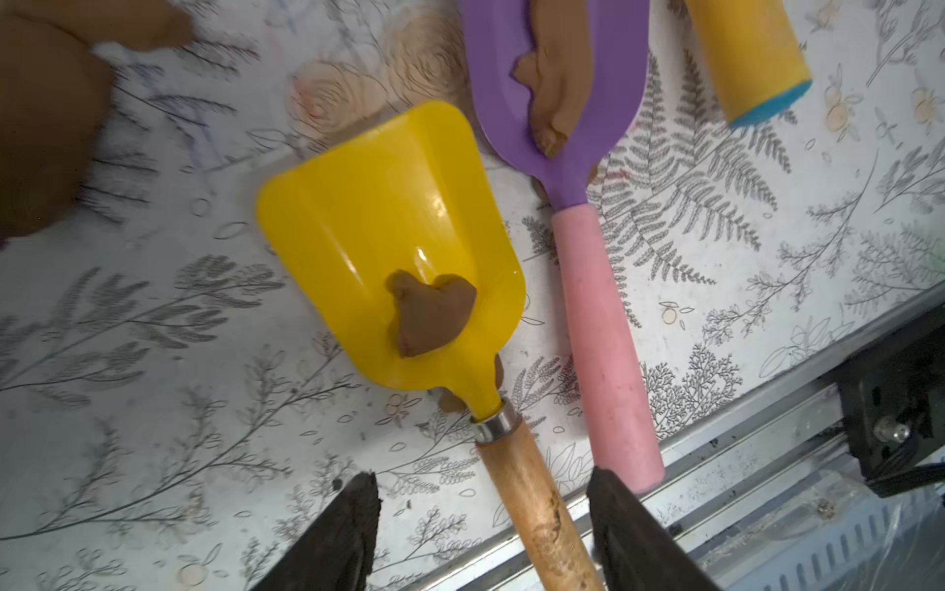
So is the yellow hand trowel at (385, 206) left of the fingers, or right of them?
Left
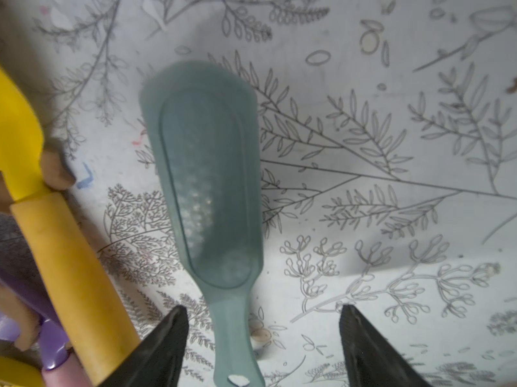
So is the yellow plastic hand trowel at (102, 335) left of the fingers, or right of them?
Left
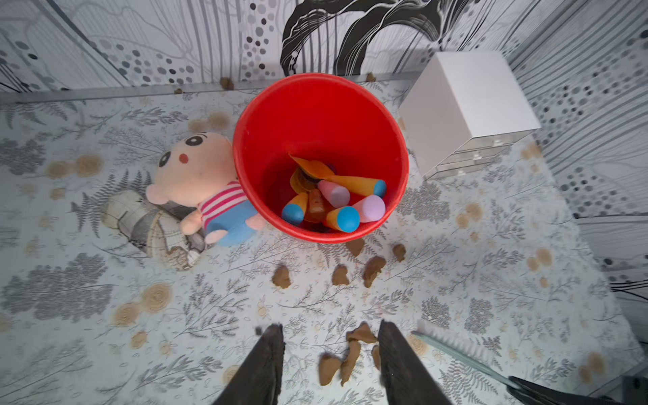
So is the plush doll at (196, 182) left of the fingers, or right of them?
Left
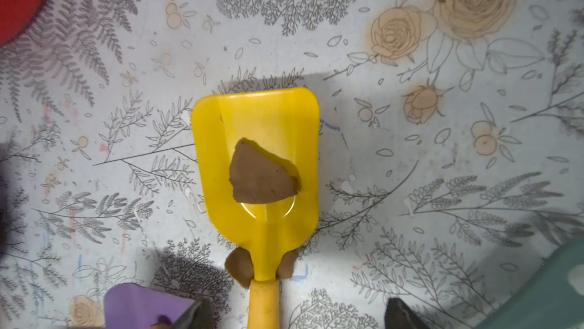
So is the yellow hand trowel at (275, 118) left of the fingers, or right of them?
Left
